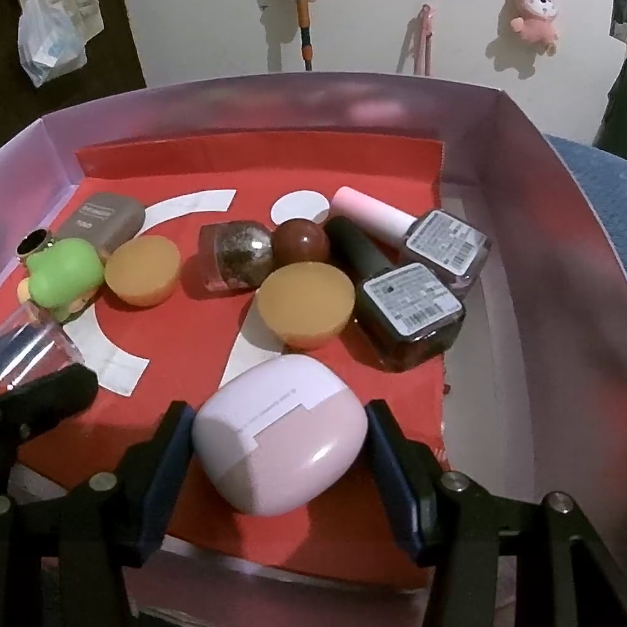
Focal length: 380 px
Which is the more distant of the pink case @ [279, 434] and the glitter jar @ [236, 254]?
glitter jar
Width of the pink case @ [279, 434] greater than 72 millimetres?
No
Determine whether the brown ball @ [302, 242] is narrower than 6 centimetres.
Yes
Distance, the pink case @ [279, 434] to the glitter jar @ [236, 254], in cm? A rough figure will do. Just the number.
9
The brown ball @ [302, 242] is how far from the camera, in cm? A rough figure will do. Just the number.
16
